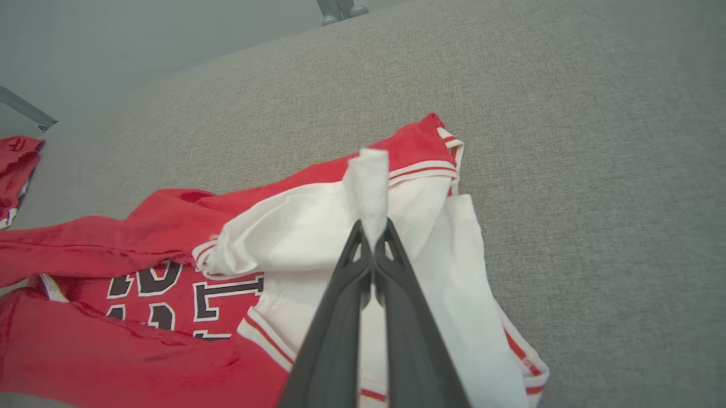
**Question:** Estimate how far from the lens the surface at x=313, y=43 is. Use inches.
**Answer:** around 12.7 inches

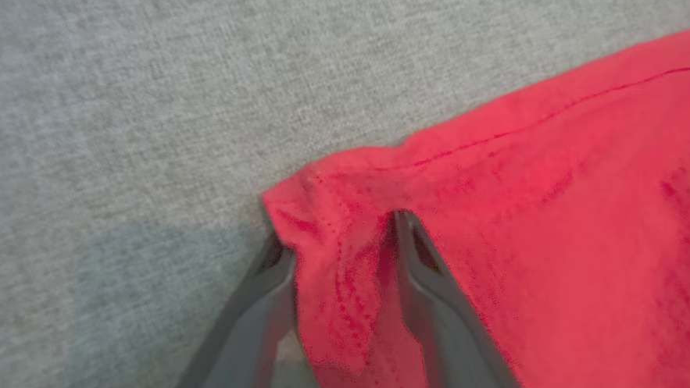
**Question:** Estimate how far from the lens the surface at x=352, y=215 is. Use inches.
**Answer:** around 3.7 inches

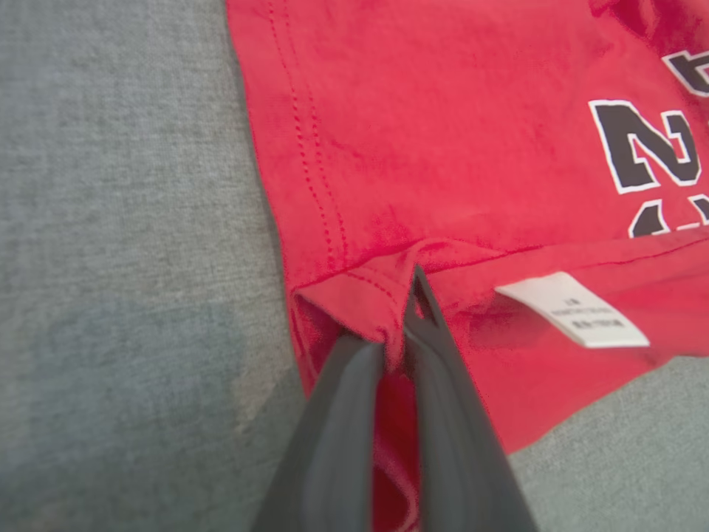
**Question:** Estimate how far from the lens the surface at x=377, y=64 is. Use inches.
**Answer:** around 4.5 inches

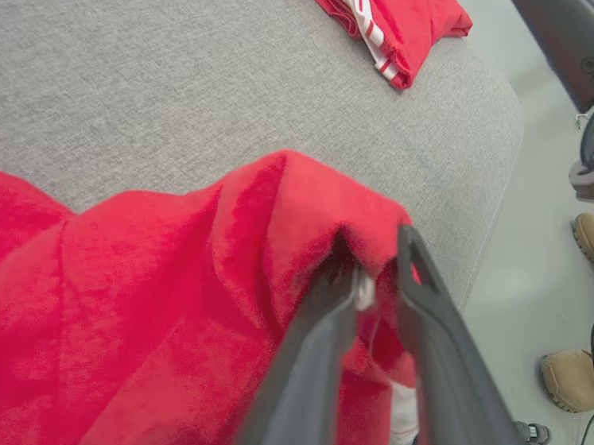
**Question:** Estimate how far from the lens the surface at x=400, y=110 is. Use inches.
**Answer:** around 11.6 inches

